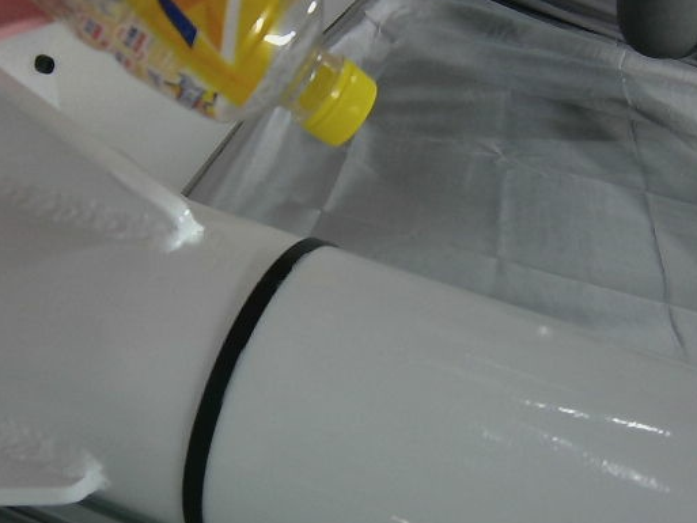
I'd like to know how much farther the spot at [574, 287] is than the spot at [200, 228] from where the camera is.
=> 38.5 centimetres
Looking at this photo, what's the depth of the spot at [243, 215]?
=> 59.7 centimetres
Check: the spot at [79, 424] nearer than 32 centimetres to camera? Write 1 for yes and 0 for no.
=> 1
